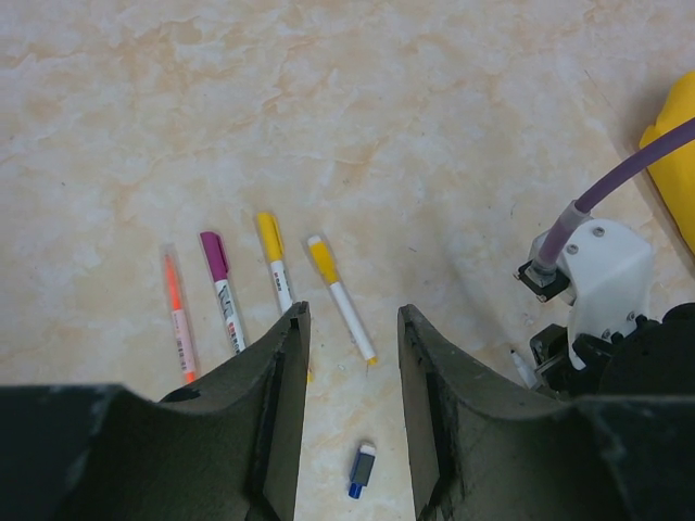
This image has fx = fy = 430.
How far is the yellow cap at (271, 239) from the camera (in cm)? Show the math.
True size ≈ 4.0 cm
Opposite edges: (264, 212), (277, 259)
Size in the image = √((277 − 264)² + (259 − 212)²) = 49 px
Distance from the camera = focal length × true size / size in the image = 430 × 4.0 / 49 = 35.1 cm
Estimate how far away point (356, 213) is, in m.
0.367
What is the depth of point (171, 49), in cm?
37.6
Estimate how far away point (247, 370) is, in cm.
8.8
